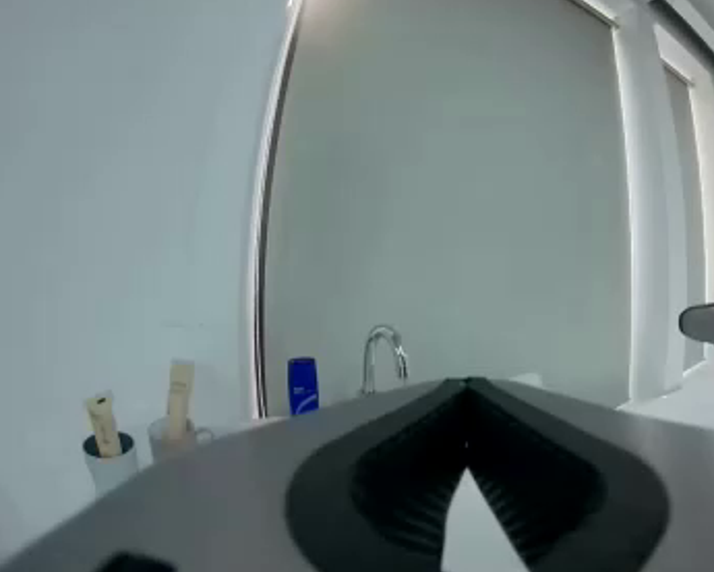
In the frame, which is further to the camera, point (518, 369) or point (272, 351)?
point (518, 369)

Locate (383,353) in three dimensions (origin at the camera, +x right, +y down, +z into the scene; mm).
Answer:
(67, 180, 847)

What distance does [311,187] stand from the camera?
31.22 inches

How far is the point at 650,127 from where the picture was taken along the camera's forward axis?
85.6 cm

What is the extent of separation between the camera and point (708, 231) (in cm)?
107.5

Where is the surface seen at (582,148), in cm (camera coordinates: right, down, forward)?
(85.9, -53.2, 92.1)

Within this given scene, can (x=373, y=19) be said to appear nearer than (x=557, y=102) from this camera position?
Yes

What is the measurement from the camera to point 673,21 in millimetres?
800

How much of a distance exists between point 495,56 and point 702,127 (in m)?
1.686

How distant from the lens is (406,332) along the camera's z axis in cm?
85.3

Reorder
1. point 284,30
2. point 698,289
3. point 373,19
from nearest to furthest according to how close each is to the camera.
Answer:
point 284,30, point 373,19, point 698,289

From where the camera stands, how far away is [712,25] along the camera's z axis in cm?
64.4

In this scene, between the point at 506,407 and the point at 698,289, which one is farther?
the point at 698,289

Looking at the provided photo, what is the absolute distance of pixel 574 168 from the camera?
0.917 m

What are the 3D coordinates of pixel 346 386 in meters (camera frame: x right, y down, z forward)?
(-0.033, 0.260, 0.836)

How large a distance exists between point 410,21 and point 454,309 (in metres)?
0.933

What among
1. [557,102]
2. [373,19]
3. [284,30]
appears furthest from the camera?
[557,102]

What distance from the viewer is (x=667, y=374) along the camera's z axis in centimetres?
88.4

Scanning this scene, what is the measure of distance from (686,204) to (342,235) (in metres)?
1.833

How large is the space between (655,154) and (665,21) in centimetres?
102.8

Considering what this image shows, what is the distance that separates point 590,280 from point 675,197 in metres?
0.598

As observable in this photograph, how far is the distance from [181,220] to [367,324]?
1.601 feet

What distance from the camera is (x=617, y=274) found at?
982 millimetres
